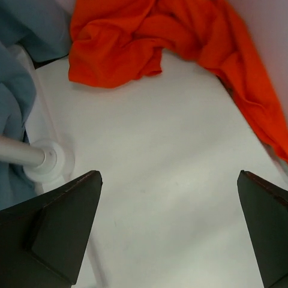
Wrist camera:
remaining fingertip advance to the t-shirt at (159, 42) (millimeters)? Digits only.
252
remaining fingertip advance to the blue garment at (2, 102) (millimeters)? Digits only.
136
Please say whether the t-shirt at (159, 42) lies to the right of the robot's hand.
Nope
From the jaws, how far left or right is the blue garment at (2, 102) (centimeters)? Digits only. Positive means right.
-19.8
